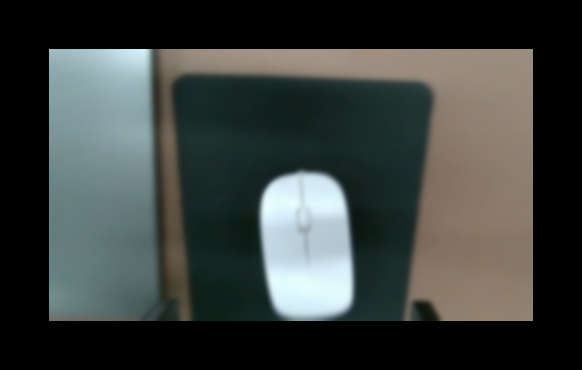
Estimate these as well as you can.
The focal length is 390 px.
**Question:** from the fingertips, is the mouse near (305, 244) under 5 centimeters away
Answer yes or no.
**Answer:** no

